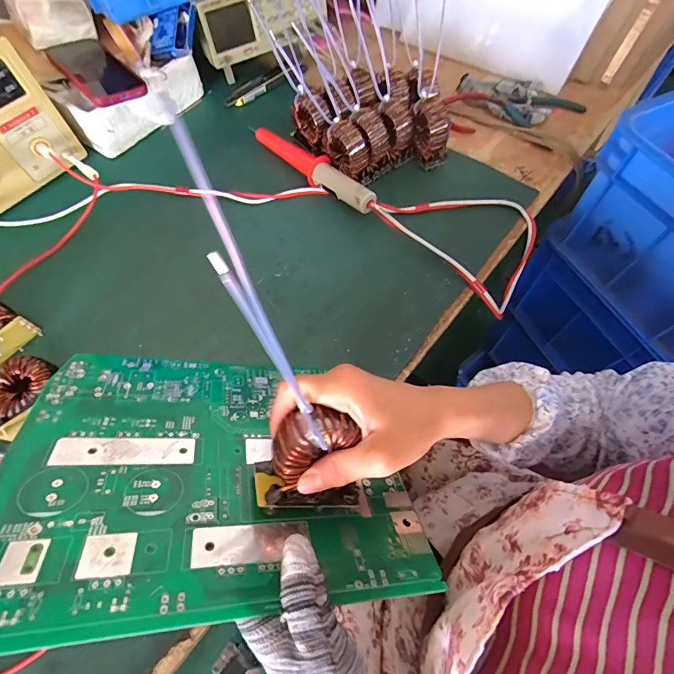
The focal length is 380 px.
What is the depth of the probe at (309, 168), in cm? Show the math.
Edges: (254, 134), (375, 202)
Actual size parallel to the image plane ≈ 19.6 cm
Size in the image = sqrt((375 - 254)^2 + (202 - 134)^2) = 139 px
Depth = focal length * actual size / size in the image = 380 * 19.6 / 139 = 53.6 cm
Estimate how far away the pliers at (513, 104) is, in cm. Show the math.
Edges: (456, 88), (586, 109)
Actual size parallel to the image plane ≈ 21.4 cm
Size in the image = sqrt((586 - 456)^2 + (109 - 88)^2) = 132 px
Depth = focal length * actual size / size in the image = 380 * 21.4 / 132 = 61.6 cm
